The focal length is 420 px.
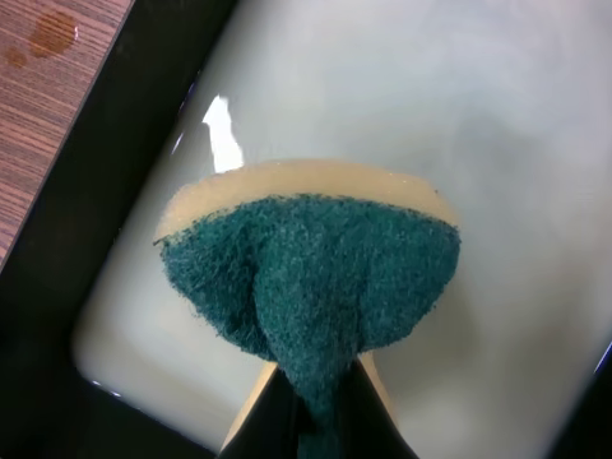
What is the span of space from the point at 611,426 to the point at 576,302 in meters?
0.04

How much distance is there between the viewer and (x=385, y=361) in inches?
5.73

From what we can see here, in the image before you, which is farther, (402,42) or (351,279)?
(402,42)

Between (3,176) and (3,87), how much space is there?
34mm

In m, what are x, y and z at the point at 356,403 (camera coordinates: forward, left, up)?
(0.070, -0.009, -0.029)

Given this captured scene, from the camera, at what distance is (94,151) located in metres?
0.12

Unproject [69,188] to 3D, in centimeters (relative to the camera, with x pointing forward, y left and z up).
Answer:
(12.1, 6.8, 1.2)

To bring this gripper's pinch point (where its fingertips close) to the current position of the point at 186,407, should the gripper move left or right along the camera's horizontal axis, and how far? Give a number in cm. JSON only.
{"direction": "left", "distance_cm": 4.6}

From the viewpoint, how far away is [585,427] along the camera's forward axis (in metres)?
0.13

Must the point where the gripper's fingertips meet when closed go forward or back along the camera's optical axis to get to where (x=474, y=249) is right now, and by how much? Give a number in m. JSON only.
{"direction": "forward", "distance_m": 0.047}

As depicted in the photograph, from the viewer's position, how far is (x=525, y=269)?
0.14 meters

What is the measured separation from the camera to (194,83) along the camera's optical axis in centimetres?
14.9

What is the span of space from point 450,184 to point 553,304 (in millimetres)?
55

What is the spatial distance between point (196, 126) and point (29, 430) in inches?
4.28

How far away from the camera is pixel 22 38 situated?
0.520ft

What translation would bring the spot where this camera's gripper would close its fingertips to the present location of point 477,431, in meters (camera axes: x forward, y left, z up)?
(0.048, -0.058, -0.038)

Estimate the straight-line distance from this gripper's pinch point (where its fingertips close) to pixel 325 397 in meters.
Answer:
0.02

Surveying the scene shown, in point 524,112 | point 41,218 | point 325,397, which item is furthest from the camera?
point 524,112

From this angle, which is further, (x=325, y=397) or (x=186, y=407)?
(x=186, y=407)

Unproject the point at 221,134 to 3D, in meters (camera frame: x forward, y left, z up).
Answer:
(0.149, 0.030, 0.034)

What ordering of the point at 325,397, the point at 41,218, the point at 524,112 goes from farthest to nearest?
the point at 524,112
the point at 41,218
the point at 325,397

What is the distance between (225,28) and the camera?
14.7 centimetres

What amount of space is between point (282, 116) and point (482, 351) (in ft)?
0.36

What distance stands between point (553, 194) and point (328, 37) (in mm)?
95

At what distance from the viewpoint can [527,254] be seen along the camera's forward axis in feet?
0.46

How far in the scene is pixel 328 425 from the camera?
0.256ft

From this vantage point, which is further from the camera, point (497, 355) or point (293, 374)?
point (497, 355)
